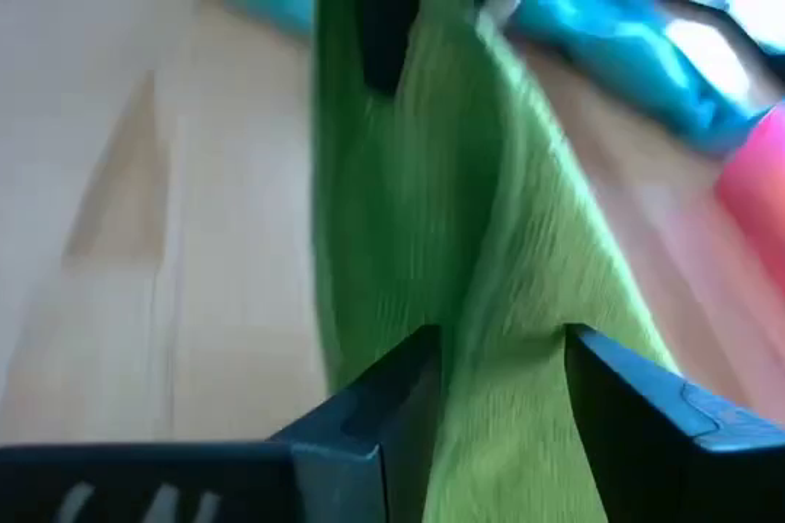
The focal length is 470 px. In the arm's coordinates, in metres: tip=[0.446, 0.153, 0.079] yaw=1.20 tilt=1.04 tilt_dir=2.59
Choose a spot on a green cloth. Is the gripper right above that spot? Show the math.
Green cloth: pixel (464, 241)
Where the gripper would land: (507, 343)
Offset right in the image: about -0.012 m
Offset up in the image: about 0.024 m
Image right, in the arm's axes = (cos(yaw), sin(yaw)) = (cos(1.20), sin(1.20)) = (0.362, 0.932)
Image up, in the arm's axes = (-sin(yaw), cos(yaw)) = (-0.932, 0.362)
Move = offset right * image right + offset up * image up = -0.012 * (0.362, 0.932) + 0.024 * (-0.932, 0.362) = (-0.027, -0.002) m
Target = tip + move = (0.446, 0.153) + (-0.027, -0.002) = (0.419, 0.151) m
Distance to move = sqrt((-0.027)^2 + (-0.002)^2) = 0.027 m
Lined up (within 0.02 m)? 0.027 >= 0.02, so no
